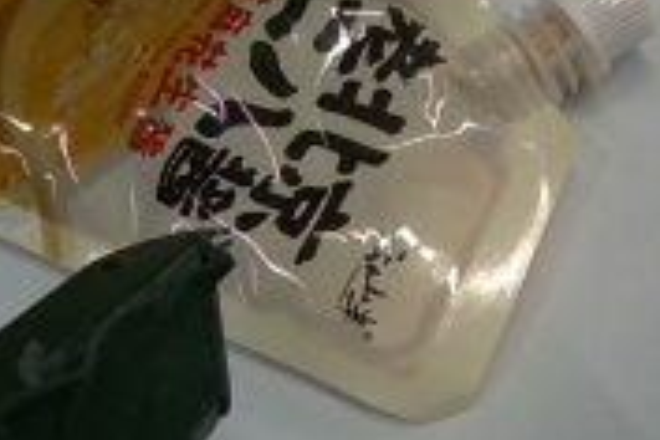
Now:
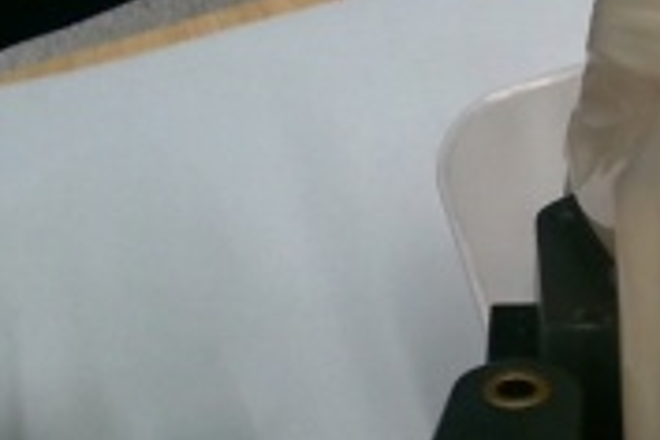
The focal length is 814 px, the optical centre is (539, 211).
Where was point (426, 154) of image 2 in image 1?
out of view
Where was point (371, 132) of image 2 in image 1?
out of view
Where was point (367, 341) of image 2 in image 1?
out of view
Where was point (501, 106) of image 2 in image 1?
out of view
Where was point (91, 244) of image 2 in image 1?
out of view
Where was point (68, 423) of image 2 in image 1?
out of view
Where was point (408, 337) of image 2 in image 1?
out of view
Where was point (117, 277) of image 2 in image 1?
out of view
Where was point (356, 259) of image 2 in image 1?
out of view
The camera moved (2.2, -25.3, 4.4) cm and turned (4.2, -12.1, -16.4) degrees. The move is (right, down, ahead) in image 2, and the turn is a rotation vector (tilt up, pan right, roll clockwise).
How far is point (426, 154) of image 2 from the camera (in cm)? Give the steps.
Same point in image 1: out of view, so can't triangulate
Depth by eye ~ 31.2 cm
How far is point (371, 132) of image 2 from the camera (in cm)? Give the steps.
Same point in image 1: out of view, so can't triangulate
Depth by eye ~ 32.0 cm
